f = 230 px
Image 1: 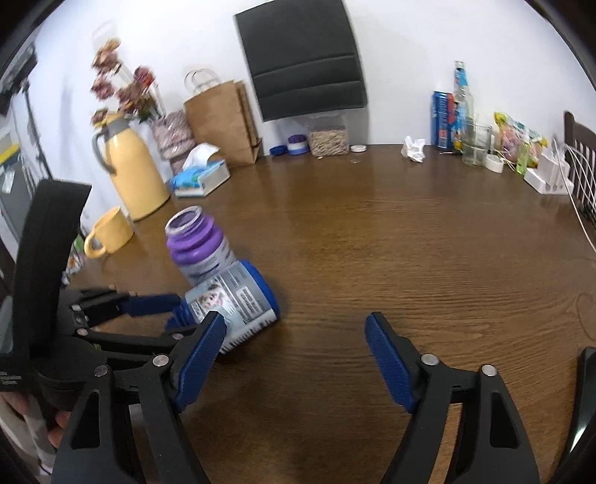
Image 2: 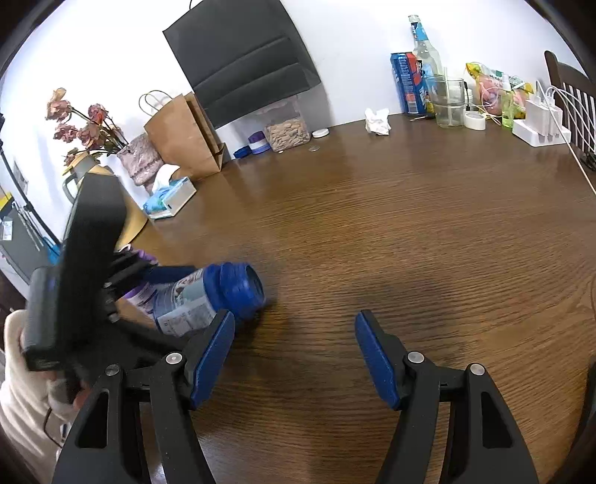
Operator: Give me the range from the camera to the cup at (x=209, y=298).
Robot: Approx. 17.1 centimeters.
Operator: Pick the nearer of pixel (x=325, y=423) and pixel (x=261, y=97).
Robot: Pixel (x=325, y=423).
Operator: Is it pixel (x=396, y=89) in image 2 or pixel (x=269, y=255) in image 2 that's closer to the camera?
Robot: Pixel (x=269, y=255) in image 2.
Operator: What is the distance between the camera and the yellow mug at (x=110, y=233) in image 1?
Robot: Approx. 40.4 centimeters.
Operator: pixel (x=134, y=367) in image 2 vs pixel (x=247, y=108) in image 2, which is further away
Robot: Pixel (x=247, y=108) in image 2.
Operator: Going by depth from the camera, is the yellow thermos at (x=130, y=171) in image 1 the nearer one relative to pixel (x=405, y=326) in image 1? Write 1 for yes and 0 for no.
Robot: 0
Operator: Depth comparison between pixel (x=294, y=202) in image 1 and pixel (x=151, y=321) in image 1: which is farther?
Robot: Pixel (x=294, y=202) in image 1.
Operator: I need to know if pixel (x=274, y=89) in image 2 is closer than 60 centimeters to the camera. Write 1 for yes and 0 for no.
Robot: 1
